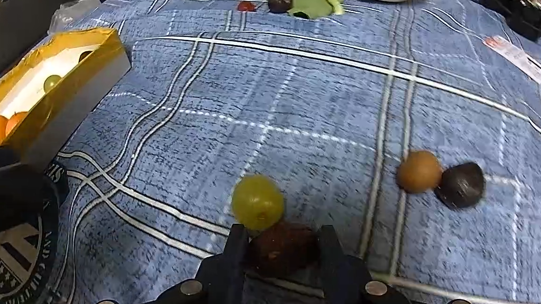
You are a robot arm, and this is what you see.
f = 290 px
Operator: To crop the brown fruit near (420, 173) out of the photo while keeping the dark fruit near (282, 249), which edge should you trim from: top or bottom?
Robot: Top.
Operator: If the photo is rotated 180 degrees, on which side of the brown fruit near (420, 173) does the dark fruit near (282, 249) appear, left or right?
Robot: Right.
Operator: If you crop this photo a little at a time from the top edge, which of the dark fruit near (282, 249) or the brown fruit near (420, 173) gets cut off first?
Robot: The brown fruit.
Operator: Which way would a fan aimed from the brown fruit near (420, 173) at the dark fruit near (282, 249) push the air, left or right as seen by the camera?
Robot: Left.
